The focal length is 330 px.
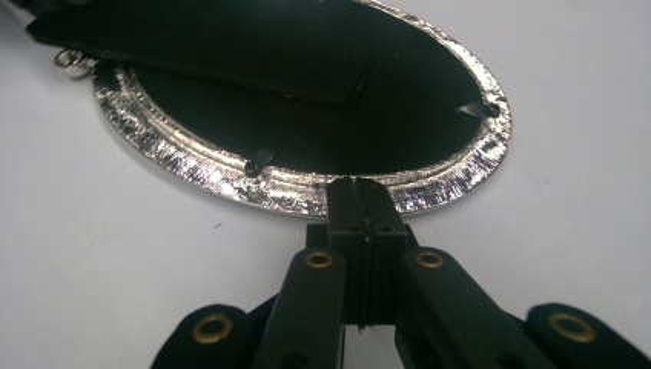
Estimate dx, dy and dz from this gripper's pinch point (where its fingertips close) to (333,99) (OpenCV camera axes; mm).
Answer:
(-5, -38, 11)

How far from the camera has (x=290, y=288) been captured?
0.060m

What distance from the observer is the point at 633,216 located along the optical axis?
0.125 metres

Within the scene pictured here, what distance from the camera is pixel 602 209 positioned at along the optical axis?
0.126m

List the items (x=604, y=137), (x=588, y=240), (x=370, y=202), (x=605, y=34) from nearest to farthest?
(x=370, y=202) < (x=588, y=240) < (x=604, y=137) < (x=605, y=34)

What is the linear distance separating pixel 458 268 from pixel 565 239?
8.1 centimetres

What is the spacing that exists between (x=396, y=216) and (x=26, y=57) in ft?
0.552

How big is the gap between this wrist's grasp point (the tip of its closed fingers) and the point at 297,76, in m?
0.056

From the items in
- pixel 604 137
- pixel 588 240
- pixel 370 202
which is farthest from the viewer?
pixel 604 137

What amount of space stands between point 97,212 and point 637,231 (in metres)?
0.192

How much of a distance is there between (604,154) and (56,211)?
0.690ft

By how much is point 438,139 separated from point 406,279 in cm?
6.8

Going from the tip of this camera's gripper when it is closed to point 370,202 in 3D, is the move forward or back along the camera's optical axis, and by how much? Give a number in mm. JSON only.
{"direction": "back", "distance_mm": 26}

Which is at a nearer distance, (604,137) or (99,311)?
(99,311)

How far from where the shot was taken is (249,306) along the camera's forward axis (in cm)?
9.6

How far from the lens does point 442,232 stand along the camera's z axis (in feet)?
0.368

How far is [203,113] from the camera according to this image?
0.115 meters

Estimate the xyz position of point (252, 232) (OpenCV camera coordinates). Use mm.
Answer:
(-24, 16, 110)

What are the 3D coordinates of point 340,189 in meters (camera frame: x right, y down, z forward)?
(0.004, 0.002, 0.093)

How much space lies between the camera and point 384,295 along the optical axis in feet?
0.245

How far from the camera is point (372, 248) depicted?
7.4 centimetres

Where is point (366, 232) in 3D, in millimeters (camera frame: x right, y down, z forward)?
(9, 11, 75)

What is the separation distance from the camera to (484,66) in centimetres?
15.4

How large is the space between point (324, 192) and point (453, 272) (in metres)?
0.045

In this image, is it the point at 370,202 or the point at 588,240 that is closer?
the point at 370,202

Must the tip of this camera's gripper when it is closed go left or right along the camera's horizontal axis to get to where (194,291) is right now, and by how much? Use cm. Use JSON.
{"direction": "left", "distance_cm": 4.9}
